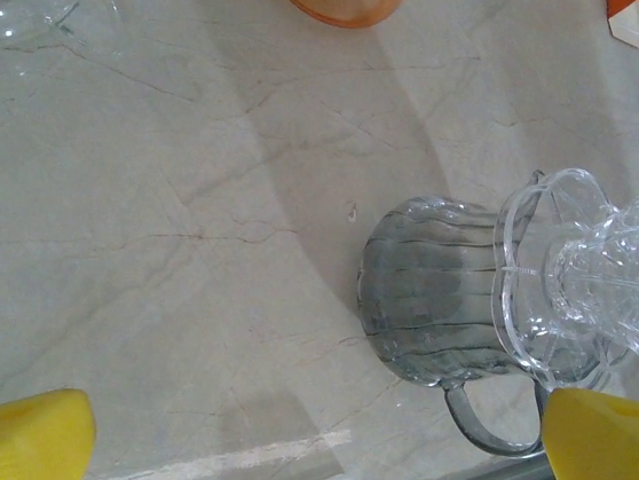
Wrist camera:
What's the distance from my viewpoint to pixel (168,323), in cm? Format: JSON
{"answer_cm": 20.7}
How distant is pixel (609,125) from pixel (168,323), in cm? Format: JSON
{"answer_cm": 40.0}
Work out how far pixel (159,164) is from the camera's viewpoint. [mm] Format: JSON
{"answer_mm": 211}
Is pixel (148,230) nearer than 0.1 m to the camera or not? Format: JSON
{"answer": false}
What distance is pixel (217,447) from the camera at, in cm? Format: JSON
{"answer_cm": 21.3}
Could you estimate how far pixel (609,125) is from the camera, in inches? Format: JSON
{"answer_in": 15.5}
